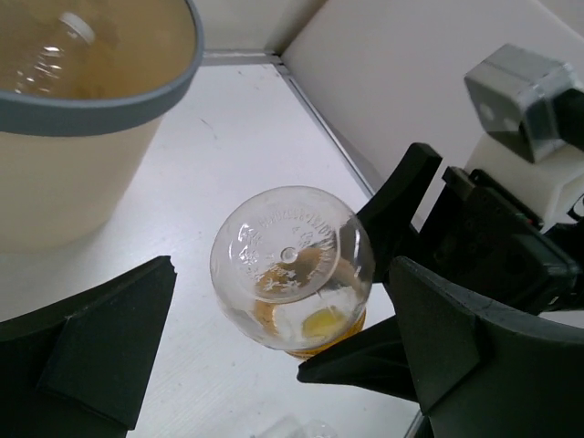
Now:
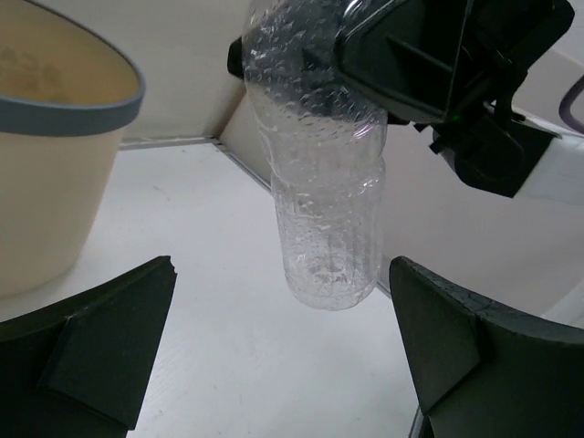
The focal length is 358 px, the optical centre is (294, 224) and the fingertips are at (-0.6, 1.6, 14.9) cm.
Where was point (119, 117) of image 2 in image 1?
[167, 100]
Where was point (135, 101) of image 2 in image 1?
[186, 80]
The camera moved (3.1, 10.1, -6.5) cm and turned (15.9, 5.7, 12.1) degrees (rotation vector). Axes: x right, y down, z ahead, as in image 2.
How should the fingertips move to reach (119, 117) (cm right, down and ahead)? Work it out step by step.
Same point in image 1: (167, 100)
Lens distortion: small
Without the rotation = (167, 100) rotated by (-15.9, -5.7, -12.1) degrees = (119, 233)
Shift in y = 233 - 117 = 116 px
Pixels from centre = 233 - 224 = 9 px
Depth = (focal length * move down - pixels from centre * move ahead) / shift = (358 * 10.1 - 9 * (-6.5)) / 116 = (3615.8 - (-58.5)) / 116 = 3674.3 / 116 = 31.7 cm
Right of the camera ~ -15.6 cm
Down from the camera ~ -9.6 cm
From the fingertips = (right, down, depth) - fingertips = (-15.6, -9.6, 31.7) - (-0.6, 1.6, 14.9) = (-15.0, -11.2, 16.8) cm
Between the fingers? no
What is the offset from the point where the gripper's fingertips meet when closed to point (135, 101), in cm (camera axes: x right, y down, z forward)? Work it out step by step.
Same point in image 1: (186, 80)
Lens distortion: small
Without the rotation = (186, 80) rotated by (-15.9, -5.7, -12.1) degrees = (137, 211)
Shift in y = 211 - 101 = 110 px
Pixels from centre = 211 - 224 = -13 px
Depth = (focal length * move down - pixels from centre * move ahead) / shift = (358 * 10.1 - (-13) * (-6.5)) / 110 = (3615.8 - 84.5) / 110 = 3531.3 / 110 = 32.1 cm
Right of the camera ~ -14.5 cm
Down from the camera ~ -11.1 cm
From the fingertips = (right, down, depth) - fingertips = (-14.5, -11.1, 32.1) - (-0.6, 1.6, 14.9) = (-13.9, -12.7, 17.2) cm
Between the fingers? no
